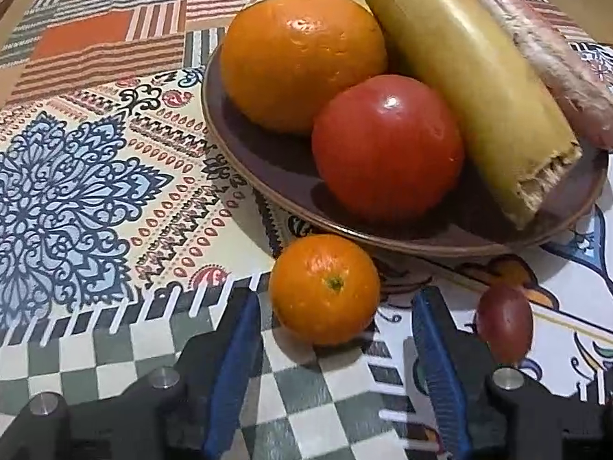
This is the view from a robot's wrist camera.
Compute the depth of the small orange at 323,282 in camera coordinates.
116 millimetres
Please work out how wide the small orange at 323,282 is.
32 millimetres
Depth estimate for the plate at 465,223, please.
146 millimetres
